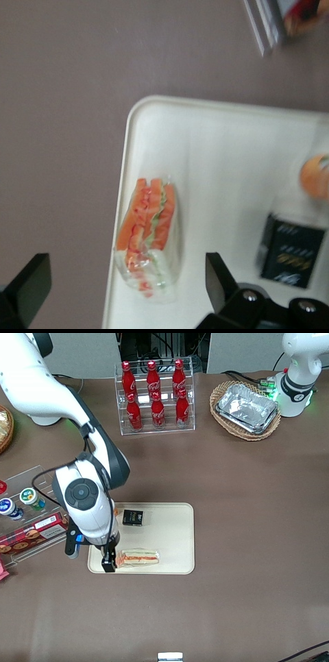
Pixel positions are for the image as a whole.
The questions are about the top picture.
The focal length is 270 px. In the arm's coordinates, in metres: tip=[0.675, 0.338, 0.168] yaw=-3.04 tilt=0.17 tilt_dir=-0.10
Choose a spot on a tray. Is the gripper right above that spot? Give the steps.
Tray: at (219, 151)
Where the gripper would land: (159, 199)
Gap right in the picture ≈ 0.066 m
Gap up in the picture ≈ 0.053 m
Picture right, in the arm's axes = (cos(yaw), sin(yaw)) = (cos(-3.04), sin(-3.04)) = (-0.995, -0.101)
Picture up, in the arm's axes = (-sin(yaw), cos(yaw)) = (0.101, -0.995)
Move = gap right * picture right + gap up * picture up = 0.066 * (-0.995, -0.101) + 0.053 * (0.101, -0.995) = (-0.060, -0.059) m
Target = tip + move = (0.675, 0.338) + (-0.060, -0.059) = (0.615, 0.279) m
Length of the move = sqrt((-0.060)^2 + (-0.059)^2) = 0.084 m
Lined up (within 0.02 m)? 0.084 >= 0.02, so no
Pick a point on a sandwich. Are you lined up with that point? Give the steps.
Sandwich: at (148, 236)
Where the gripper would land: (159, 199)
Gap right in the picture ≈ -0.013 m
Gap up in the picture ≈ -0.038 m
Picture right, in the arm's axes = (cos(yaw), sin(yaw)) = (cos(-3.04), sin(-3.04)) = (-0.995, -0.101)
Picture up, in the arm's axes = (-sin(yaw), cos(yaw)) = (0.101, -0.995)
Move = gap right * picture right + gap up * picture up = -0.013 * (-0.995, -0.101) + (-0.038) * (0.101, -0.995) = (0.009, 0.039) m
Target = tip + move = (0.675, 0.338) + (0.009, 0.039) = (0.684, 0.377) m
Length of the move = sqrt(0.009^2 + 0.039^2) = 0.040 m
Lined up (within 0.02 m)? 0.040 >= 0.02, so no
